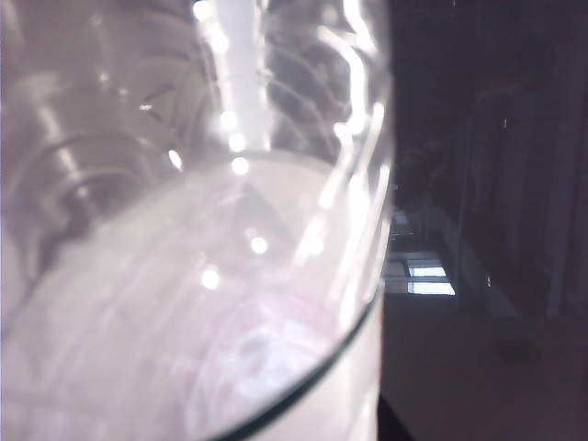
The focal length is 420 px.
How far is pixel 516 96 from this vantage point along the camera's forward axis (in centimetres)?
45.2

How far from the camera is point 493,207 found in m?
0.480

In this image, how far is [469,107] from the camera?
18.26 inches

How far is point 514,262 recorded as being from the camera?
481 mm

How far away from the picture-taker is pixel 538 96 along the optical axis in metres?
0.447

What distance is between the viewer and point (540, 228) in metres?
0.472

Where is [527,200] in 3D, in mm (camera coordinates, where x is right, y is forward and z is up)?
(257, 472, 21)

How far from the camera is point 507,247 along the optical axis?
48.2cm

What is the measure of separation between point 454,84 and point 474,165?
94 millimetres

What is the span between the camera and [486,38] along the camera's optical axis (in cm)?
44.6

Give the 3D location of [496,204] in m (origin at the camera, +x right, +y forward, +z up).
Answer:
(0.225, 0.479, 0.017)

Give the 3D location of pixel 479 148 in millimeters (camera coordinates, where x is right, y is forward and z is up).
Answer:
(202, 471, 79)

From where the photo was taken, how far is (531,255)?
478mm
